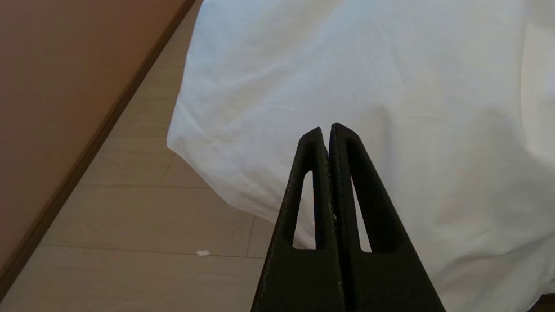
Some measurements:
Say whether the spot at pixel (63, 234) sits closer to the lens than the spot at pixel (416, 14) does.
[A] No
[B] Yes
[A]
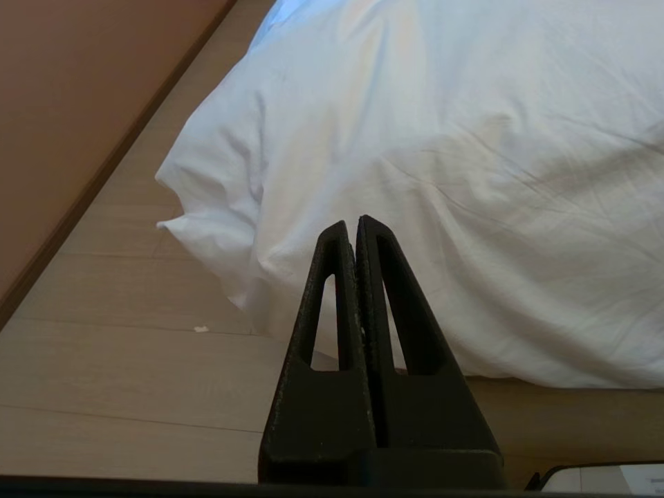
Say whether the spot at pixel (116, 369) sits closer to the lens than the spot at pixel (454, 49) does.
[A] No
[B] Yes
[A]
